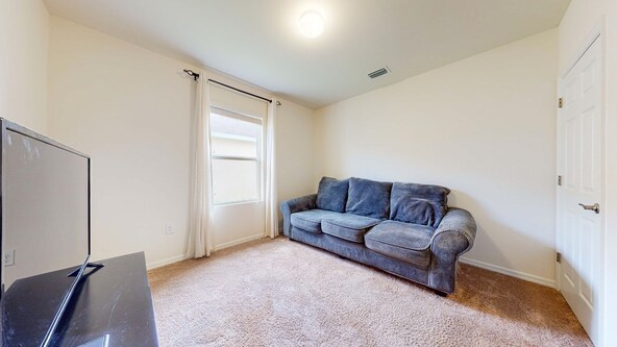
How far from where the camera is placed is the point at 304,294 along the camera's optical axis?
183 cm

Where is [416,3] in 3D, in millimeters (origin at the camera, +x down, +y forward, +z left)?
(-1327, 1611, -840)

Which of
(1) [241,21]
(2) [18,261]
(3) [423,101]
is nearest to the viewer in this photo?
(2) [18,261]

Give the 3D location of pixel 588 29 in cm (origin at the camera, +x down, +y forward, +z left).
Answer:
(-95, 137, -185)

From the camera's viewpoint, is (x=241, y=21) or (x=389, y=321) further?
(x=241, y=21)

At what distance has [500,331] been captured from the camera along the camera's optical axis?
1405 mm

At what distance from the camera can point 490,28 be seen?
1.89m

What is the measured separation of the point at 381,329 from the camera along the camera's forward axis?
4.71 ft

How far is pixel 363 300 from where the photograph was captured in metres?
1.75

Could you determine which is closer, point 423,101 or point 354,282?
point 354,282

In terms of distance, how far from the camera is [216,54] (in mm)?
2278

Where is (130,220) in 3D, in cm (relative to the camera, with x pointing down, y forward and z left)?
(47, 213, 181)

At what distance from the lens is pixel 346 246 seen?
245 cm

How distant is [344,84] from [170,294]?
3.14 meters

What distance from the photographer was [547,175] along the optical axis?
1.95m

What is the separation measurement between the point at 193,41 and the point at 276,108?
4.98ft

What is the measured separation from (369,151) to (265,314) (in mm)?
2567

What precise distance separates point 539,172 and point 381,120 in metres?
1.78

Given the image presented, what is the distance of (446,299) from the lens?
175 cm

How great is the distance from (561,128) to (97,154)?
4.15m

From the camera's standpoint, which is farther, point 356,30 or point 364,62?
point 364,62

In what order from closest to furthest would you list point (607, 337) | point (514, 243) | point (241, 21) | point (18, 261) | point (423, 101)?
point (18, 261), point (607, 337), point (241, 21), point (514, 243), point (423, 101)

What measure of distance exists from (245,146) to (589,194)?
339cm
